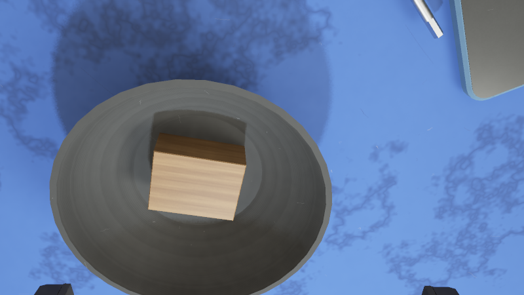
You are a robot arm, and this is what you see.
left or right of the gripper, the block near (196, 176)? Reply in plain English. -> The side of the gripper that the block near (196, 176) is on is the left.
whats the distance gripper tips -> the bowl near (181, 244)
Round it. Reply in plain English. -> The gap from the gripper tips to the bowl near (181, 244) is around 13cm.
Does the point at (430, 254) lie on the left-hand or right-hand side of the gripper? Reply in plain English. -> To grasp the point at (430, 254), the jaws have to slide right.
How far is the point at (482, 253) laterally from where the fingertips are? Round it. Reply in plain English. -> The off-center distance of the point at (482, 253) from the gripper centerline is 16cm right.
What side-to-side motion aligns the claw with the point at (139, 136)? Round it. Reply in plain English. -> Relative to the jaws, the side-to-side position of the point at (139, 136) is 6cm left.
